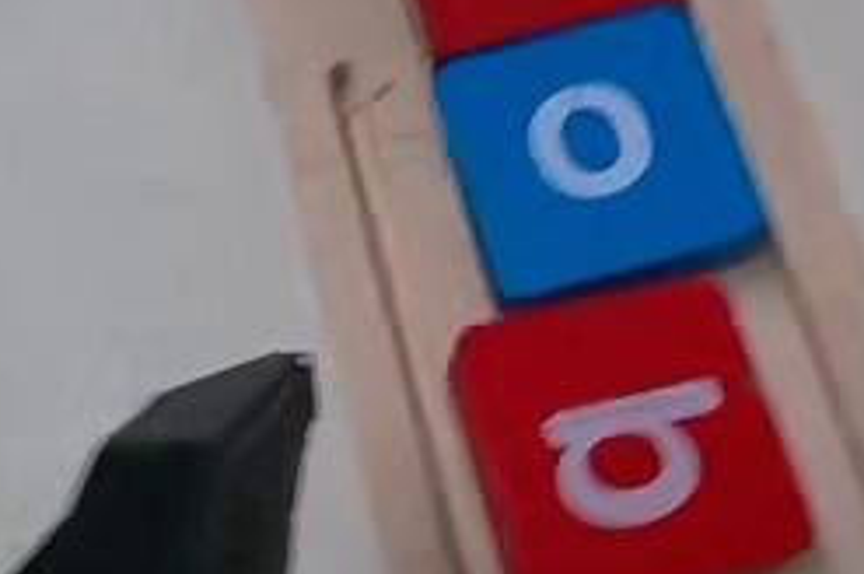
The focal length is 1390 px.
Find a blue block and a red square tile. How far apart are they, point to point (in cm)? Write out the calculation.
Blue block: at (592, 138), depth: about 16.3 cm
Red square tile: at (631, 460), depth: about 14.8 cm
Offset across the image: about 3.6 cm
Depth offset = 16.3 - 14.8 = 1.5 cm
Distance = sqrt(offset across the image^2 + depth offset^2) = sqrt(3.6^2 + 1.5^2) = 3.9 cm
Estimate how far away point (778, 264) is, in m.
0.163
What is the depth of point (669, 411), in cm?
15.0
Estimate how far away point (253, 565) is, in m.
0.085
